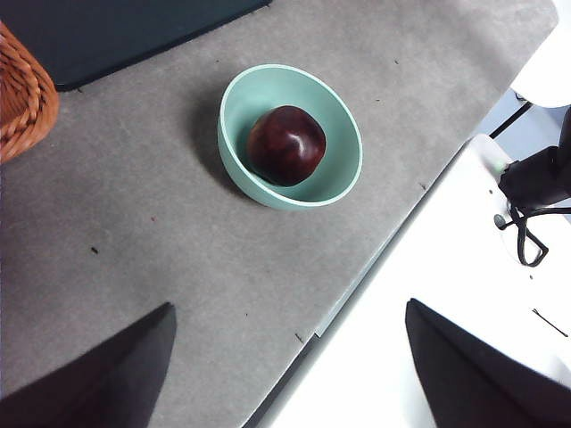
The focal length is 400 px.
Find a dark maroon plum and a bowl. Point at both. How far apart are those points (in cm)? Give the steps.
Dark maroon plum: pixel (286, 138), depth ≈ 29.8 cm
Bowl: pixel (266, 86), depth ≈ 34.1 cm
Offset in the image plane ≈ 5.5 cm
Depth offset = 34.1 − 29.8 = 4.3 cm
Total distance = √(offset in the image plane² + depth offset²) = √(5.5² + 4.3²) = 7.0 cm
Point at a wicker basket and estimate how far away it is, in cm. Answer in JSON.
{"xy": [28, 95], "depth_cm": 22.3}
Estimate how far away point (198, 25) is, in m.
0.362
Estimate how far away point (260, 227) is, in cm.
32.9
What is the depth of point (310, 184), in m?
0.344
